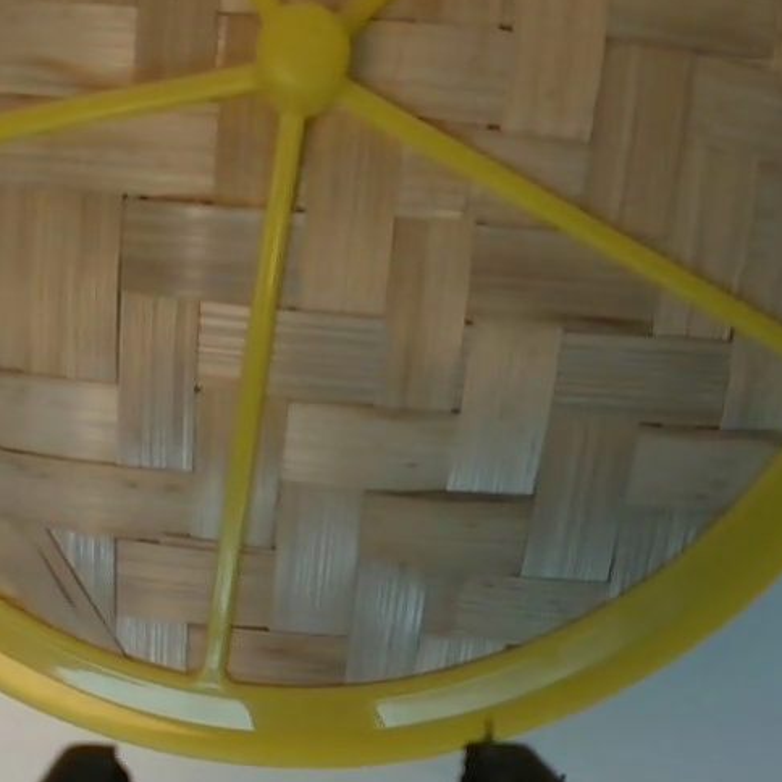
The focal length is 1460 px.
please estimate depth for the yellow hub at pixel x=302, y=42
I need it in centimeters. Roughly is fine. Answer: 22 cm
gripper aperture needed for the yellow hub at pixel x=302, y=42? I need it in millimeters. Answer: 13 mm
